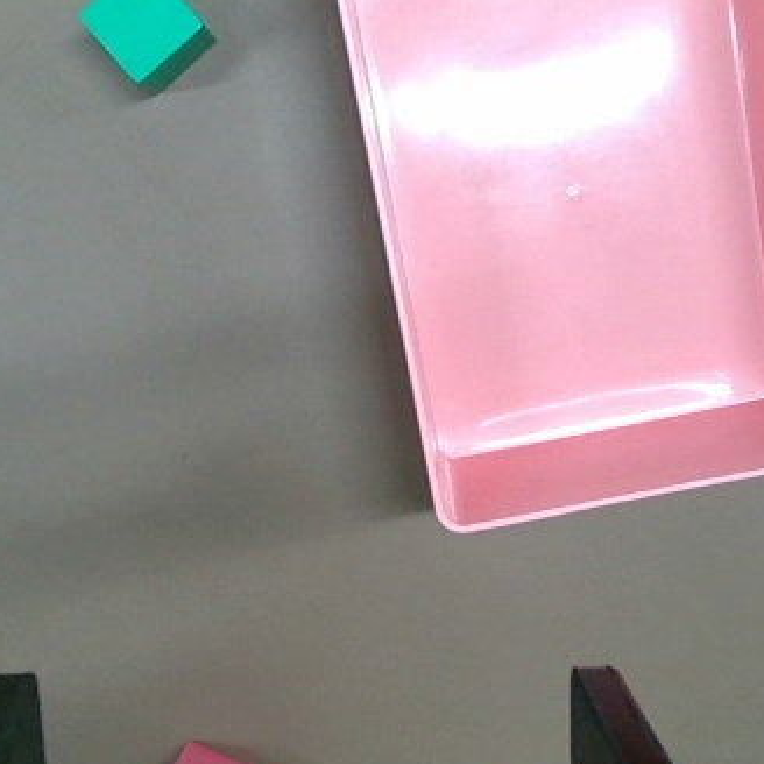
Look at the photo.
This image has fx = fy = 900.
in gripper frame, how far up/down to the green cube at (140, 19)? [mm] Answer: You'd move 201 millimetres up.
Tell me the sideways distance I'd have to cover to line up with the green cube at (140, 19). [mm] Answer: It comes to 107 millimetres to the left.
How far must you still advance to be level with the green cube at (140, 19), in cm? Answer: That'd be 34.3 centimetres.
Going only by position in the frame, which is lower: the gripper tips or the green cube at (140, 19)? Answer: The gripper tips are lower in the frame.
